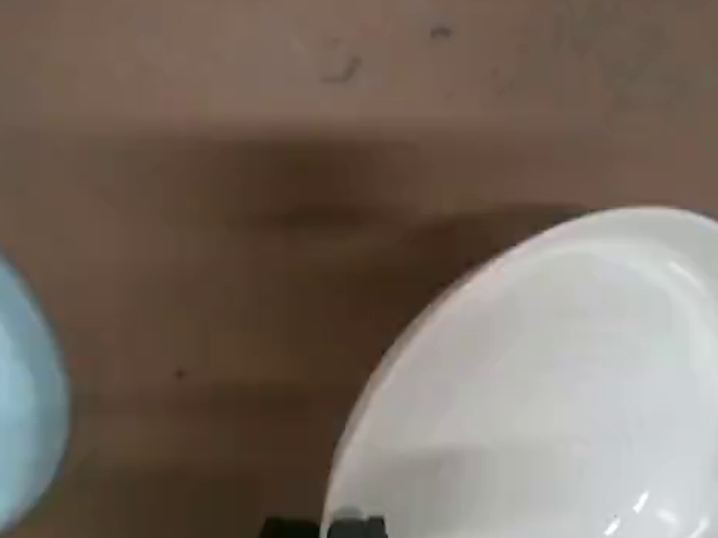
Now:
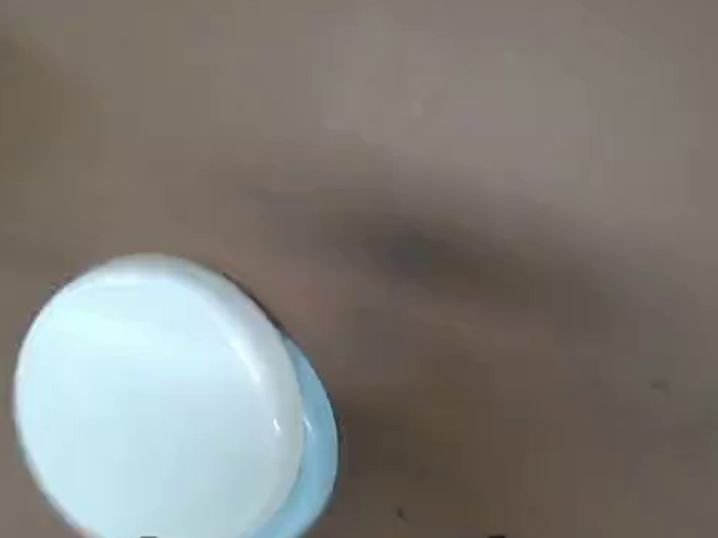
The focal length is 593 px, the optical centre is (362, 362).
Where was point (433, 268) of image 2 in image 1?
out of view
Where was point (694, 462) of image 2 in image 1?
[532, 136]
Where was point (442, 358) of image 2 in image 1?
[111, 102]
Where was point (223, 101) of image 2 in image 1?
out of view
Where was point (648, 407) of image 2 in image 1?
[440, 70]
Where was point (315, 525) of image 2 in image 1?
[68, 438]
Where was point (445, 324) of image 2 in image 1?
[87, 40]
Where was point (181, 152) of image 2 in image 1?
out of view
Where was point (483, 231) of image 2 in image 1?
out of view
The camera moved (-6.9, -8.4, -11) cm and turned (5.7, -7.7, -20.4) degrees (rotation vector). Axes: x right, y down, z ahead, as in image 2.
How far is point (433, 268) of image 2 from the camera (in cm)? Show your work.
Match in image 1: out of view, so can't triangulate
Depth: about 30.9 cm
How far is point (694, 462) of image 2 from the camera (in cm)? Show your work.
Match in image 1: (532, 136)
Lens distortion: small
Without the rotation = (532, 136) rotated by (-5.7, 7.7, 20.4) degrees = (676, 278)
Disparity in y = 278 - 462 = -184 px
Pixels from centre = 278 - 362 = -84 px
Depth = (focal length * move down - pixels from centre * move ahead) / disparity = (593 * (-8.4) - (-84) * (-11)) / (-184) = (-4981.2 - 924) / (-184) = -5905.2 / (-184) = 32.1 cm
